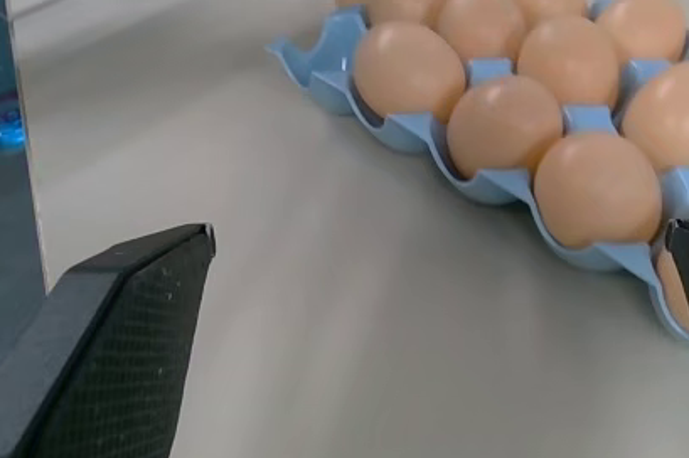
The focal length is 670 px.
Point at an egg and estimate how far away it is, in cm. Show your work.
Location: (507, 117)
Endpoints: (447, 130), (562, 121)
Apparent span = sqrt((562 - 447)^2 + (130 - 121)^2) = 115 px
Real span ≈ 4.4 cm
Distance = focal length * real span / apparent span = 670 * 4.4 / 115 = 25.6 cm
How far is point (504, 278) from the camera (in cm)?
24.6
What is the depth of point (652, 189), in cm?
23.5
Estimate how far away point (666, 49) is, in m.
0.307
